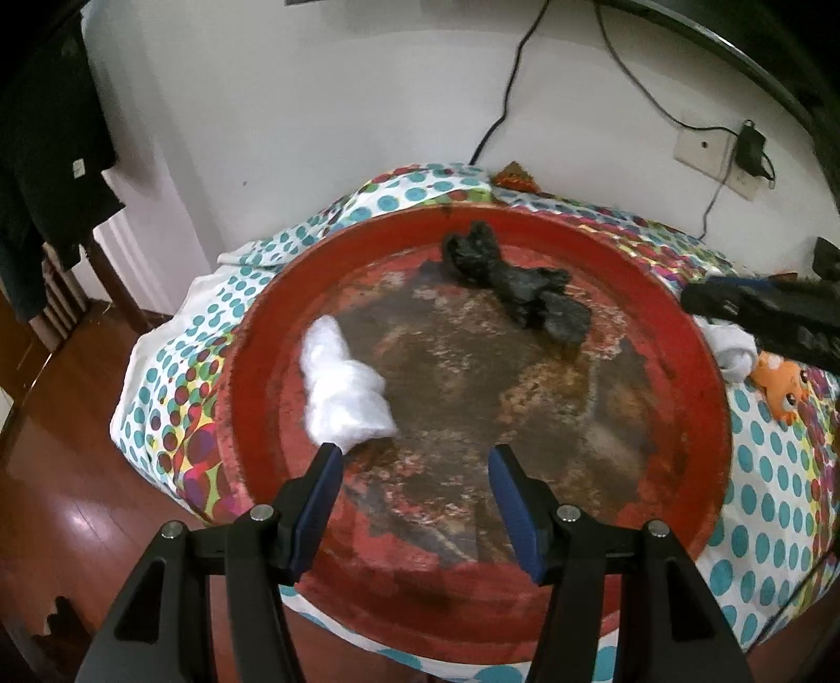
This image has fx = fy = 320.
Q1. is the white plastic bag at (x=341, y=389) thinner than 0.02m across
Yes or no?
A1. no

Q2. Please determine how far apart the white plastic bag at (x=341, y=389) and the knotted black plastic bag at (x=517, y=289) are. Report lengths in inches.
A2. Measured point to point, the white plastic bag at (x=341, y=389) and the knotted black plastic bag at (x=517, y=289) are 5.3in apart.

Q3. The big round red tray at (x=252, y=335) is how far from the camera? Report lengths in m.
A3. In this image, the depth of the big round red tray at (x=252, y=335) is roughly 0.185m.

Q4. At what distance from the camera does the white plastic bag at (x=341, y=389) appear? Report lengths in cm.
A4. From the lens, the white plastic bag at (x=341, y=389) is about 15.2cm away.

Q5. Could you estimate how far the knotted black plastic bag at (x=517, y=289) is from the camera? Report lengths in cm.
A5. Relative to the camera, the knotted black plastic bag at (x=517, y=289) sits at a depth of 21.0cm.

